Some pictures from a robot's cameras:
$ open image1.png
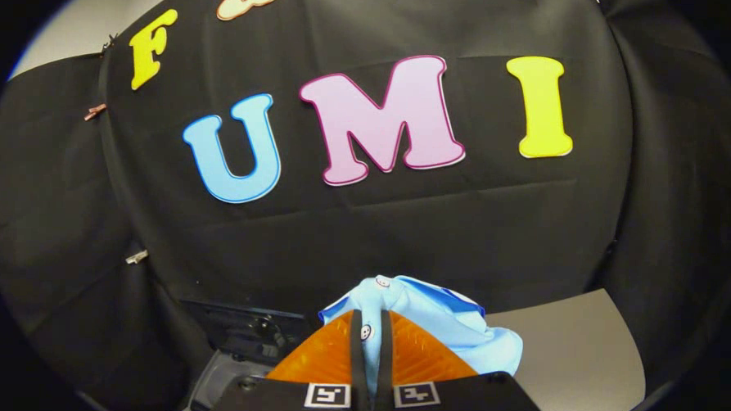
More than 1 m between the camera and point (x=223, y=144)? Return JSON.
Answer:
{"result": false}
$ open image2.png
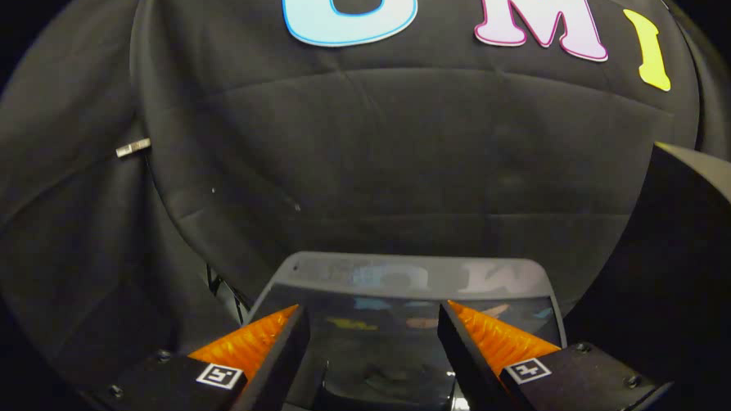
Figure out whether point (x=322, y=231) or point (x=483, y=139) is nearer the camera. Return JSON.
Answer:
{"result": "point (x=483, y=139)"}
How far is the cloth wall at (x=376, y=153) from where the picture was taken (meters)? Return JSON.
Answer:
{"result_m": 0.556}
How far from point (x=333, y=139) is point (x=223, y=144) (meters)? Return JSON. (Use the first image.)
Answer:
{"result_m": 0.320}
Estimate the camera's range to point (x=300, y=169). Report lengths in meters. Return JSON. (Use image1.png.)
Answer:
{"result_m": 0.661}
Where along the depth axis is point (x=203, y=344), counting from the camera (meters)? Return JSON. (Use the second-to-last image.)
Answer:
{"result_m": 1.030}
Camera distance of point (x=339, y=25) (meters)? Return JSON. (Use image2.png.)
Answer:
{"result_m": 0.414}
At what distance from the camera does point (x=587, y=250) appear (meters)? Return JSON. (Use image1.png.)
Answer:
{"result_m": 0.624}
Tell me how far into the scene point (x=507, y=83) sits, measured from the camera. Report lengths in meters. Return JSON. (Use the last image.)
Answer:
{"result_m": 0.433}
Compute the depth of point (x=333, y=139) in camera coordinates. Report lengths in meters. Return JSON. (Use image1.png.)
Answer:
{"result_m": 0.619}
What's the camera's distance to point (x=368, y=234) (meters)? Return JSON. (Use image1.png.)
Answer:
{"result_m": 0.709}
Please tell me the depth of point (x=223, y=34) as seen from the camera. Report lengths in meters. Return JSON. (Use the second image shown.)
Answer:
{"result_m": 0.425}
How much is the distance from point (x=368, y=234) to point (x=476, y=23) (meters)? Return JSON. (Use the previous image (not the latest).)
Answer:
{"result_m": 0.678}
